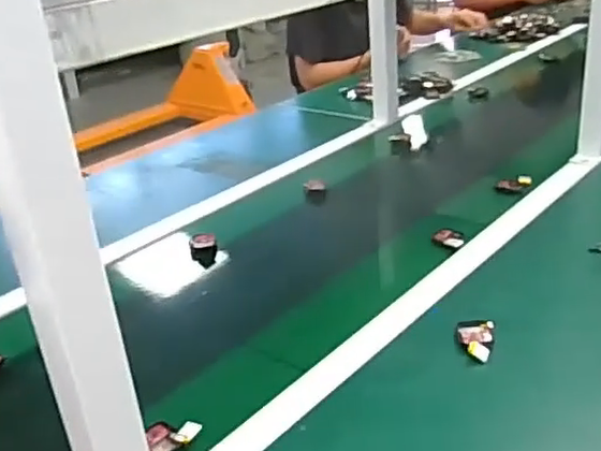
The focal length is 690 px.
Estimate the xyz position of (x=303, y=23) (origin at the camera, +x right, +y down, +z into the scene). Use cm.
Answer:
(0.8, -54.5, 185.0)

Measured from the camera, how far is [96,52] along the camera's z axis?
1.488ft

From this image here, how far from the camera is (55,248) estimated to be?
0.421m

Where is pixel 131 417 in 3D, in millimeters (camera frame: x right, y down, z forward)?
(-120, 137, 494)

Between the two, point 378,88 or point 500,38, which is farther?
point 500,38

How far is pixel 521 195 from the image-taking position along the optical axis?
1.038 m

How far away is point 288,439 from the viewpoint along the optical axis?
63.4cm

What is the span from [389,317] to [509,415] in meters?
0.182

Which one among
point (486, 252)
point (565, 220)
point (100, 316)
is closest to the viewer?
point (100, 316)

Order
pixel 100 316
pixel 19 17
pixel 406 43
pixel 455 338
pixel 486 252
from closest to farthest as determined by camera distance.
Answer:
pixel 19 17 < pixel 100 316 < pixel 455 338 < pixel 486 252 < pixel 406 43

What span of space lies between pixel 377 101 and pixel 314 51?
0.543 metres

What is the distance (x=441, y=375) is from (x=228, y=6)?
16.13 inches

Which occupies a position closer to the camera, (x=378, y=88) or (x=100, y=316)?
(x=100, y=316)

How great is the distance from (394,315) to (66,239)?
1.460ft

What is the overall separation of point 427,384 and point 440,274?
189 mm

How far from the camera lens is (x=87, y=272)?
44.0cm

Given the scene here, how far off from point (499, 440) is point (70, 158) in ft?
1.436

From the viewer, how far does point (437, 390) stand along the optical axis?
2.207ft

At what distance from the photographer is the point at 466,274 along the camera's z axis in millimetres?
824

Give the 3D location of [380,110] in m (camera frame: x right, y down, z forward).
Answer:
(0.159, -0.230, 1.363)

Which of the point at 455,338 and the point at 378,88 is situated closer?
the point at 455,338

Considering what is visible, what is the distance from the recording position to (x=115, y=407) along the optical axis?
48.0cm

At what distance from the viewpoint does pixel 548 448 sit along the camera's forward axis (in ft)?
1.950
